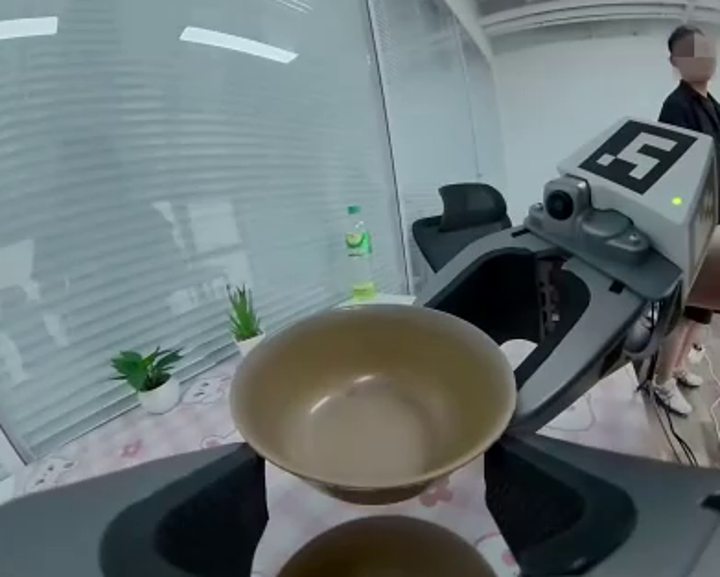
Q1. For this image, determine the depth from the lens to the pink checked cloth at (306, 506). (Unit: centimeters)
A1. 19.6 centimeters

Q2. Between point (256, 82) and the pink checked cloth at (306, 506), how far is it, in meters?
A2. 0.724 meters

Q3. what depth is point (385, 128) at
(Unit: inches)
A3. 34.1 inches

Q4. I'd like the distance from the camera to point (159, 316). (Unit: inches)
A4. 16.2 inches

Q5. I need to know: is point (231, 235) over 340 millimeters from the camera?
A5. yes

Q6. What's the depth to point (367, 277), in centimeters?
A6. 71.5 centimeters

